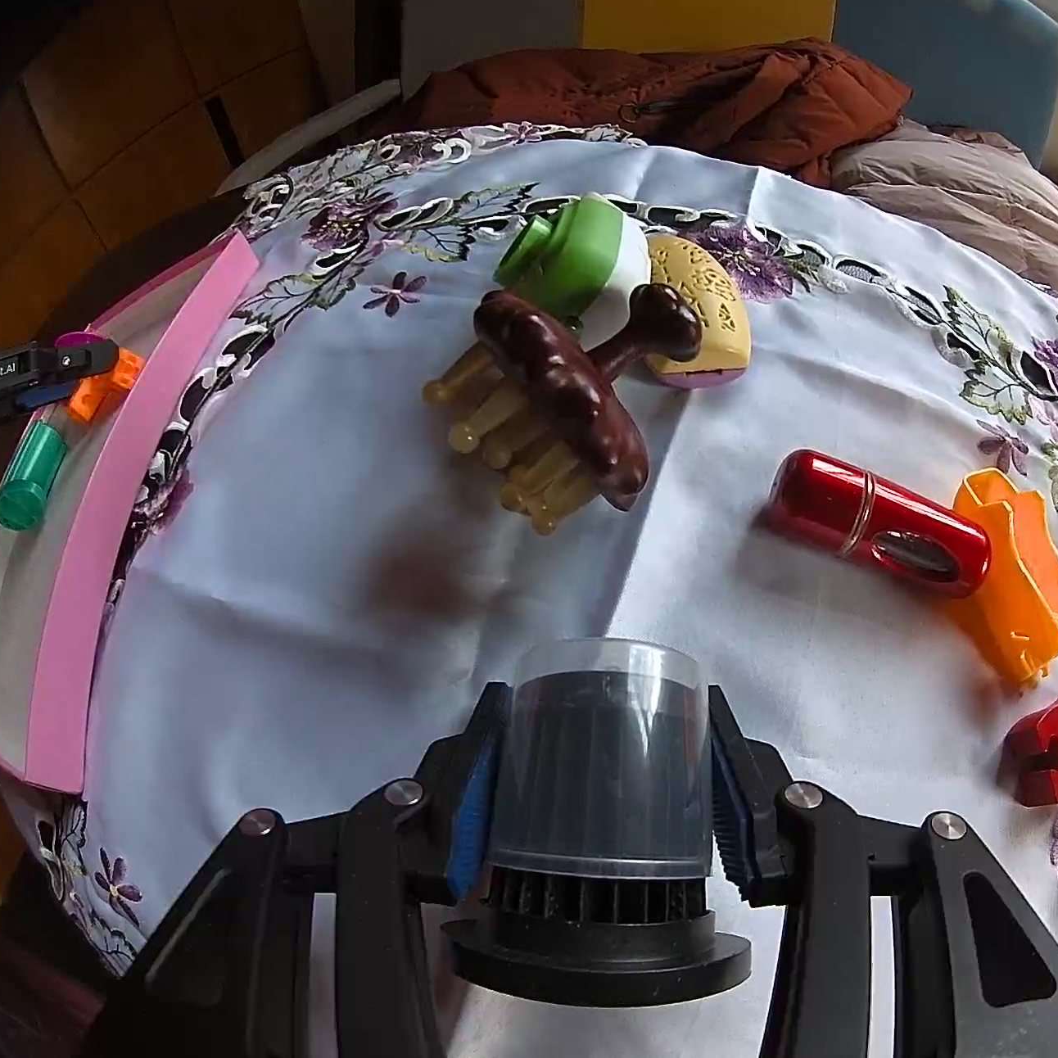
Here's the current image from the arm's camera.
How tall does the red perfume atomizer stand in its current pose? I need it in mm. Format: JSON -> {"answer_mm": 22}
